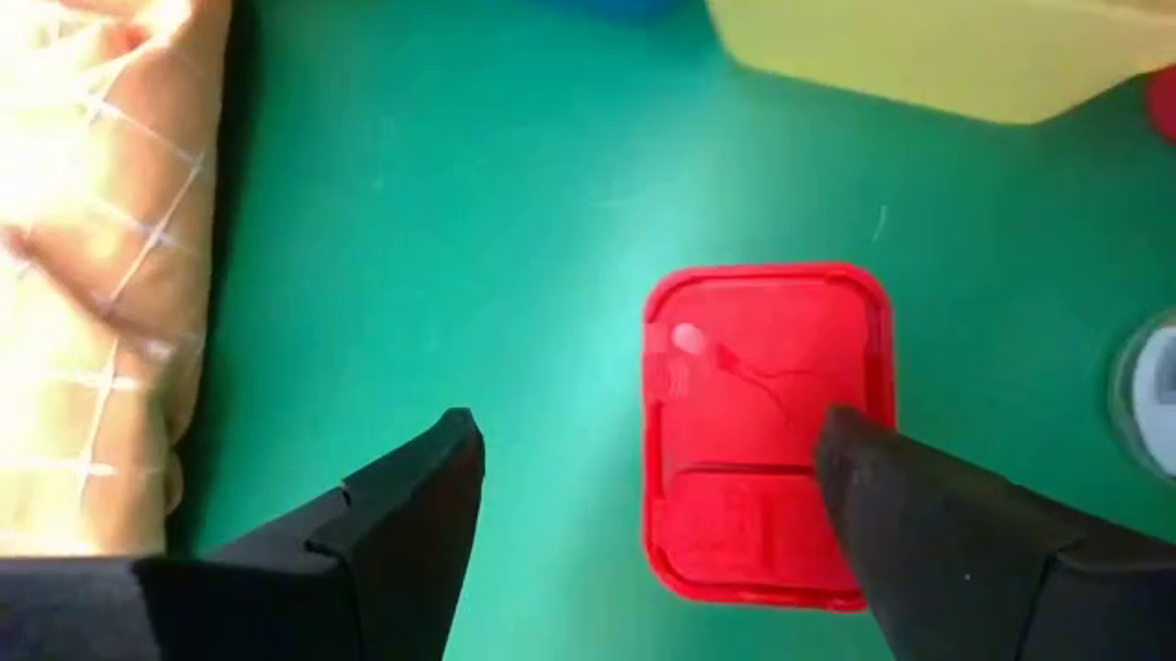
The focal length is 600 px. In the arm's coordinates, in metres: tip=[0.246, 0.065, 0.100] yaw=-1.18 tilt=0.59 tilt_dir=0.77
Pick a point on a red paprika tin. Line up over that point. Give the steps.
Red paprika tin: at (770, 432)
Going straight down, the gripper lands at: (655, 440)
Error right in the image ≈ 0.022 m
Error up in the image ≈ 0.001 m
Image right, in the arm's axes = (cos(yaw), sin(yaw)) = (cos(-1.18), sin(-1.18)) = (0.381, -0.925)
Image up, in the arm's axes = (-sin(yaw), cos(yaw)) = (0.925, 0.381)
Move = error right * image right + error up * image up = 0.022 * (0.381, -0.925) + 0.001 * (0.925, 0.381) = (0.009, -0.020) m
Target = tip + move = (0.246, 0.065) + (0.009, -0.020) = (0.255, 0.045) m
Distance to move = sqrt(0.009^2 + (-0.020)^2) = 0.022 m
Lined up before moving (within 0.02 m)? 0.022 >= 0.02, so no
